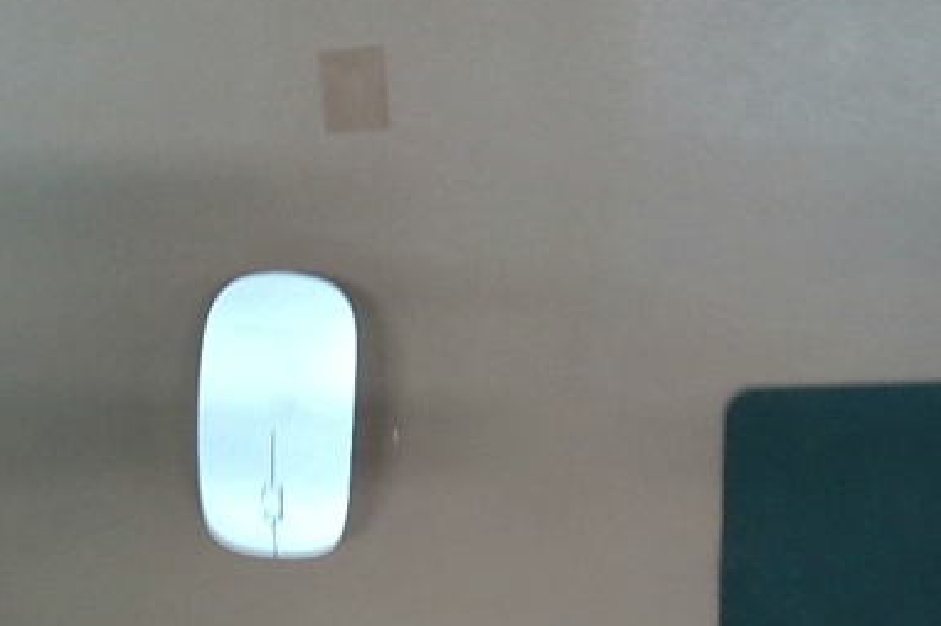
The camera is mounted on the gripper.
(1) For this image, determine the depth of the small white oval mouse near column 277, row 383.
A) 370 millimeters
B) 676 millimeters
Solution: A
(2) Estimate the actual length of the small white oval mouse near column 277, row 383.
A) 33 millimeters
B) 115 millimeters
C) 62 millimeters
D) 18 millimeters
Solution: B
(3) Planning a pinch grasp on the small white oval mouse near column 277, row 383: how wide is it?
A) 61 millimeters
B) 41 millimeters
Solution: A
